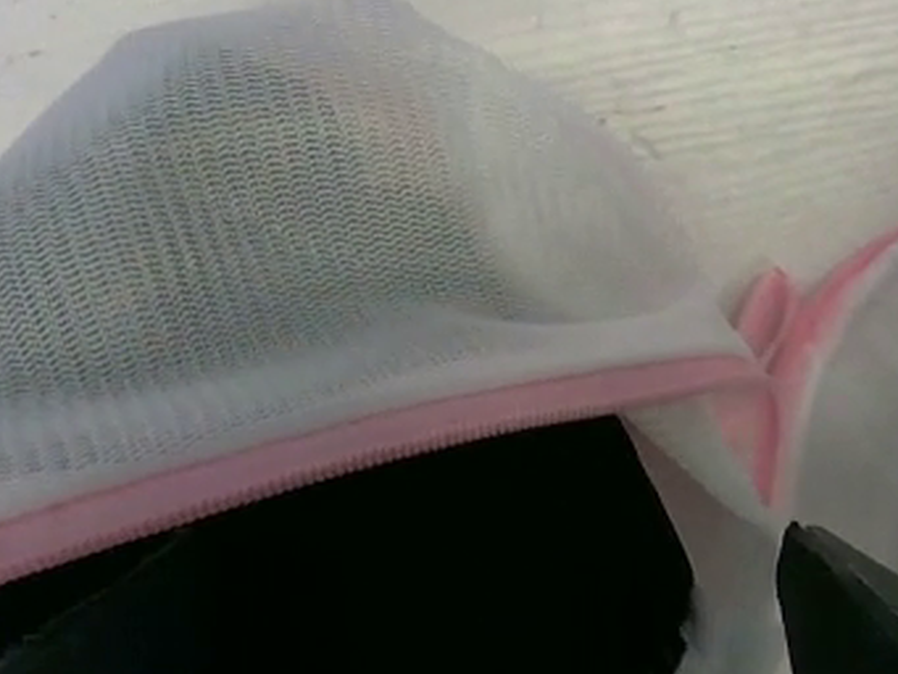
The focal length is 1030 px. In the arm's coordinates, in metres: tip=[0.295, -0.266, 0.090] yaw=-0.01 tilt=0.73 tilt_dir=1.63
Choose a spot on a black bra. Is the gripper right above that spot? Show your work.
Black bra: at (422, 612)
Spot straight below the gripper: (532, 498)
Error right in the image ~ -0.018 m
Error up in the image ~ -0.018 m
Image right, in the arm's axes = (cos(yaw), sin(yaw)) = (cos(-0.01), sin(-0.01)) = (1.000, -0.010)
Image up, in the arm's axes = (-sin(yaw), cos(yaw)) = (0.010, 1.000)
Move = error right * image right + error up * image up = -0.018 * (1.000, -0.010) + (-0.018) * (0.010, 1.000) = (-0.018, -0.018) m
Goal = tip + move = (0.295, -0.266) + (-0.018, -0.018) = (0.277, -0.284) m
Distance to move = sqrt((-0.018)**2 + (-0.018)**2) = 0.025 m
Lined up (within 0.02 m)? 0.025 >= 0.02, so no
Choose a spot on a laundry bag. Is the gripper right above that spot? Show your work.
Laundry bag: at (238, 243)
Spot straight below the gripper: (532, 498)
Error right in the image ~ -0.028 m
Error up in the image ~ 0.044 m
Image right, in the arm's axes = (cos(yaw), sin(yaw)) = (cos(-0.01), sin(-0.01)) = (1.000, -0.010)
Image up, in the arm's axes = (-sin(yaw), cos(yaw)) = (0.010, 1.000)
Move = error right * image right + error up * image up = -0.028 * (1.000, -0.010) + 0.044 * (0.010, 1.000) = (-0.028, 0.044) m
Goal = tip + move = (0.295, -0.266) + (-0.028, 0.044) = (0.267, -0.222) m
Distance to move = sqrt((-0.028)**2 + 0.044**2) = 0.052 m
Lined up (within 0.02 m)? 0.052 >= 0.02, so no
